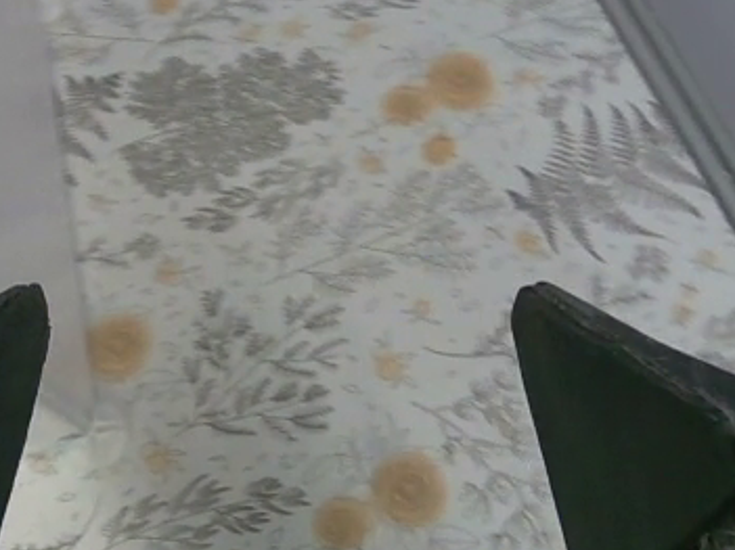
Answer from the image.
### Has the surface at <206, 151> got more than 31 centimeters of space between it and the camera?
Yes

### Which is farther from the spot the photo was taken from, the surface at <367, 178> or the surface at <262, 530>? Reply in plain English.
When the surface at <367, 178> and the surface at <262, 530> are compared by camera distance, the farther is the surface at <367, 178>.

### depth of the surface at <109, 494>
Reply in plain English.
The surface at <109, 494> has a depth from the camera of 44.2 centimeters.

### How far is the surface at <323, 302> from where the picture was taken? Reply in plain English.
From where the picture was taken, the surface at <323, 302> is about 49.1 centimeters away.

### am i right that the surface at <164, 502> is further from camera than the surface at <708, 264>
No

### distance from the surface at <323, 302> to the surface at <206, 151>? Reply in plain English.
The distance of the surface at <323, 302> from the surface at <206, 151> is about 12.7 centimeters.

### Estimate, in the real 3D scene, the distance from the surface at <367, 178> to the surface at <708, 264>. Reply in plain English.
The vector from the surface at <367, 178> to the surface at <708, 264> has a length of 21.3 centimeters.

### I need the actual distance from the surface at <164, 502> to the surface at <109, 494>, not the on-screen one. Reply in plain English.
Measured in 3D, the distance from the surface at <164, 502> to the surface at <109, 494> is 3.0 centimeters.

